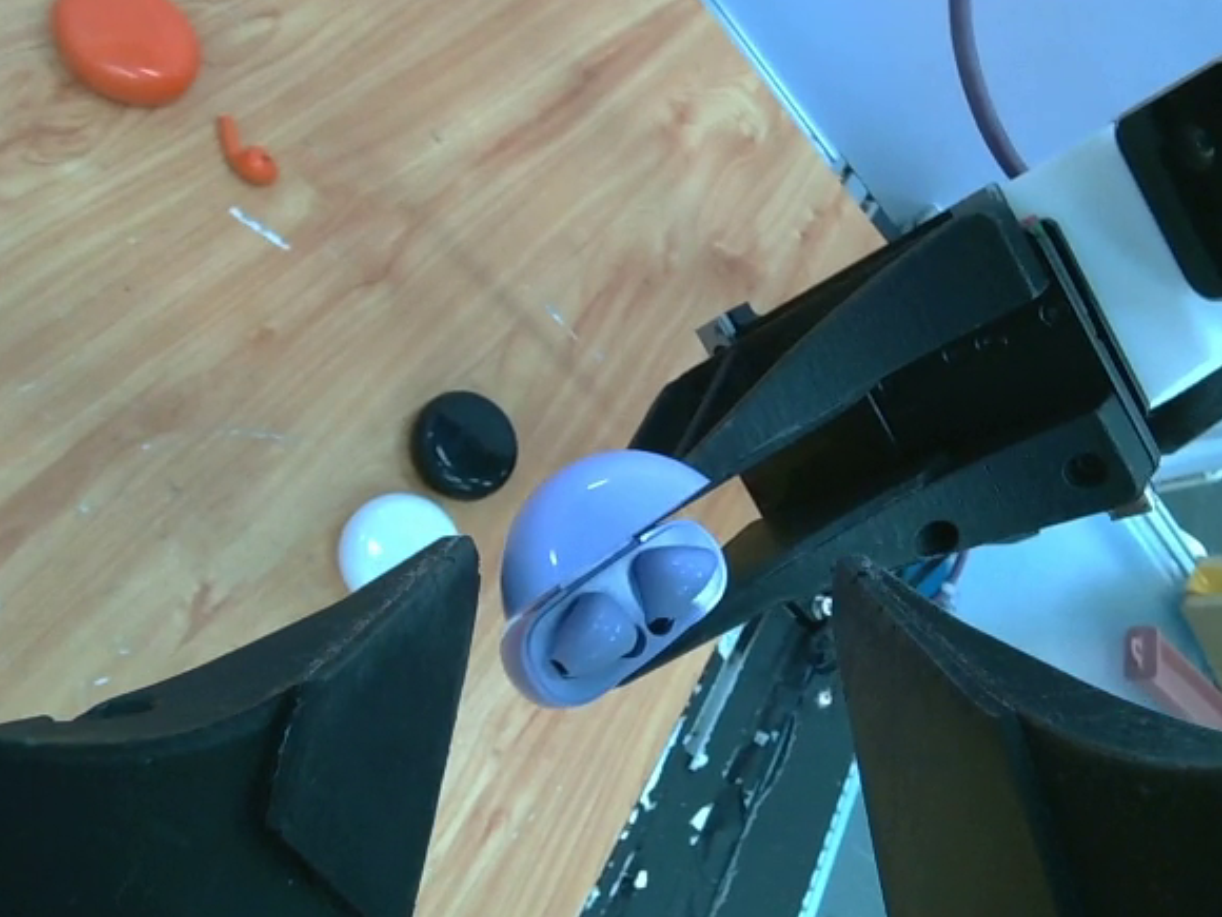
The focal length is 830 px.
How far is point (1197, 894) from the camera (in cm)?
5.1
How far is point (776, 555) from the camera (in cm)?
18.0
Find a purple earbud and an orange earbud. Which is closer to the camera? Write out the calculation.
Purple earbud: pixel (607, 576), depth ≈ 15.1 cm
Orange earbud: pixel (251, 163), depth ≈ 34.0 cm
Comparison: 15.1 < 34.0
Closer: purple earbud
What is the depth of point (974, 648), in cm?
9.5
